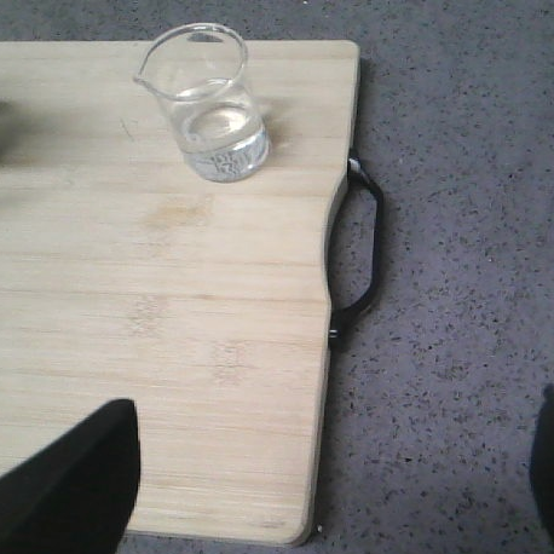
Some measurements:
Q: With y measured upward from the image's bottom edge, which of the black handle or the cup comes first when sorting by y ascending?
A: The black handle
Q: Trimming the image upward from its lower edge, which of the cup or the black handle is the last to be trimmed off?
A: The cup
Q: With a barrier placed midway between the black handle and the cup, which side of it in the image, right or left, would the arm reach to grab the cup?
A: Left
Q: Would sliding the cup leftward in the image start closing the horizontal gap to the black handle?
A: No
